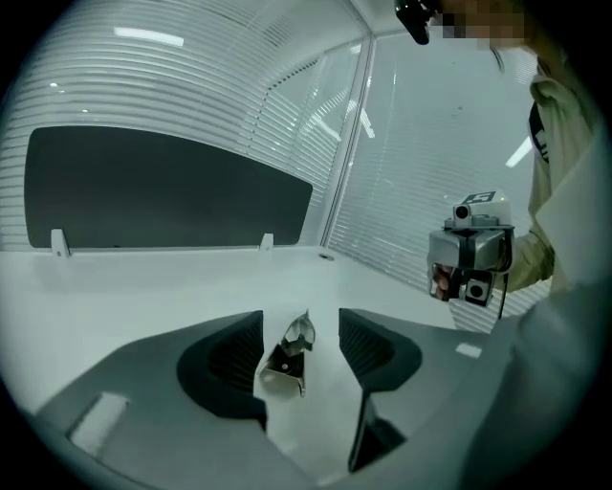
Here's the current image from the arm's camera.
what depth is the surface at x=396, y=262 at
Answer in inches.
19.1
how far the surface at x=396, y=262 from the surface at x=342, y=258
Answer in inches.
8.0
distance camera the surface at x=201, y=298
Answer in inches.
7.6
Estimate depth: the surface at x=254, y=174. Answer in inches.
13.2
What's the depth to the surface at x=342, y=258 in inches?
21.8
